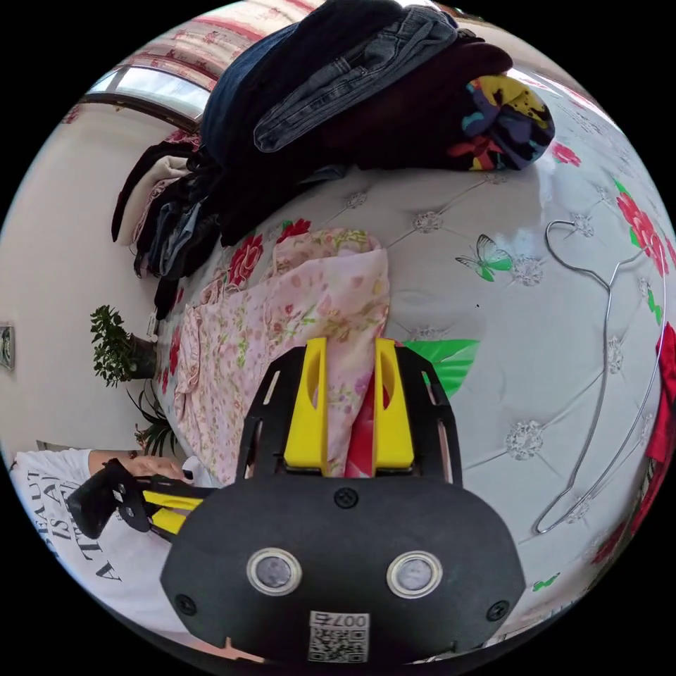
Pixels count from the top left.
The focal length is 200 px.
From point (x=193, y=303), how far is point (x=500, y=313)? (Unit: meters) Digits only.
0.787

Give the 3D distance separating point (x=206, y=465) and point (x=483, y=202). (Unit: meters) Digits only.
0.653

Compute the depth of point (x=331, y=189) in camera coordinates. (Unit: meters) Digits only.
0.286

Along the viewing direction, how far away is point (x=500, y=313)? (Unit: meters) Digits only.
0.135

